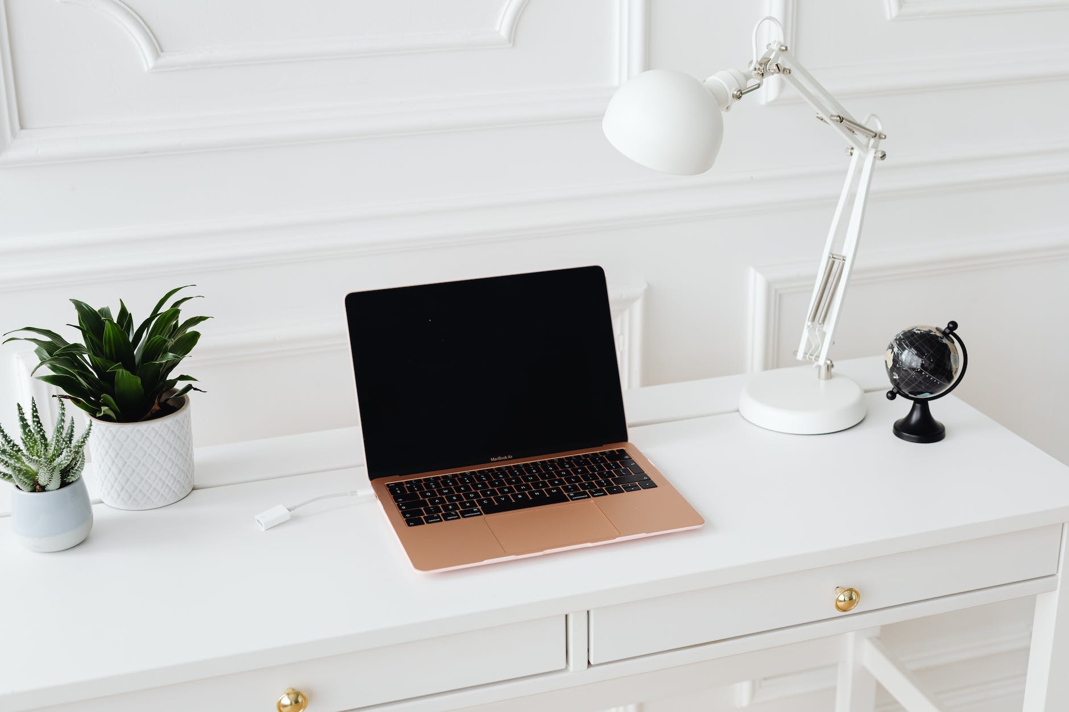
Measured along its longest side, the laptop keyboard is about 0.28m.
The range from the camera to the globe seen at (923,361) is 1.80m.
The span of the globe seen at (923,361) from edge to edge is 0.09m.
